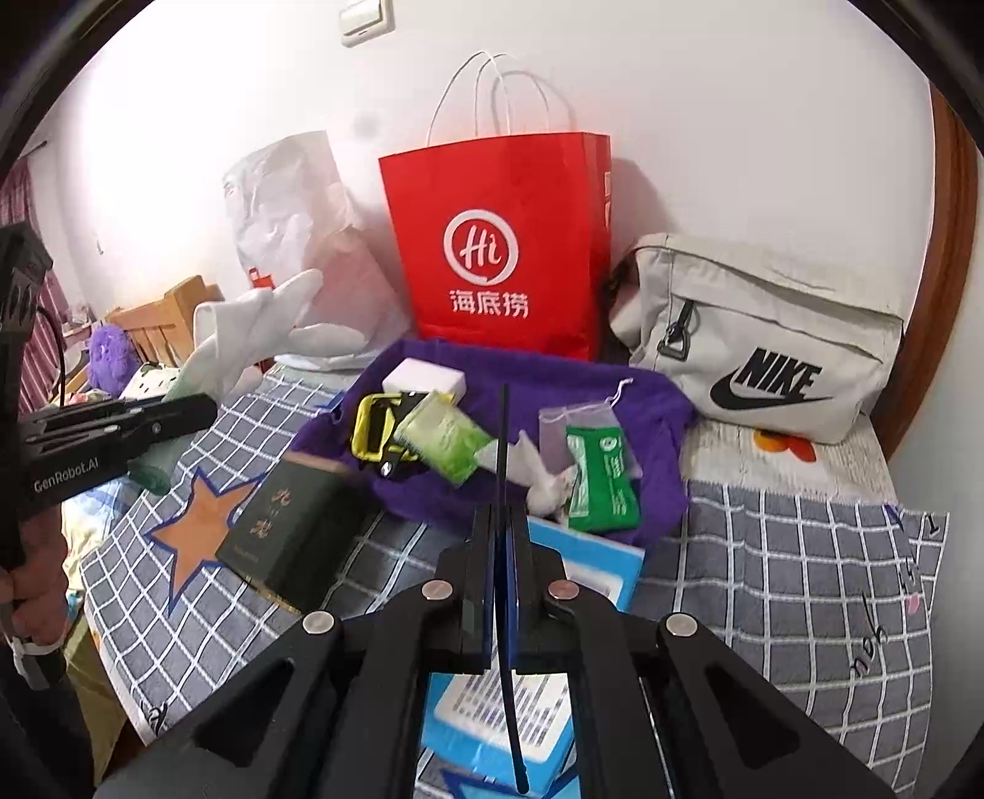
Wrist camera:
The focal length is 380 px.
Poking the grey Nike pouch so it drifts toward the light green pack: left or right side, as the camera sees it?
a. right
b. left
a

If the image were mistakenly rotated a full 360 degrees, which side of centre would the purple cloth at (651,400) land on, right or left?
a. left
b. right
b

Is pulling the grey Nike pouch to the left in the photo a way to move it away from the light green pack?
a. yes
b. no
b

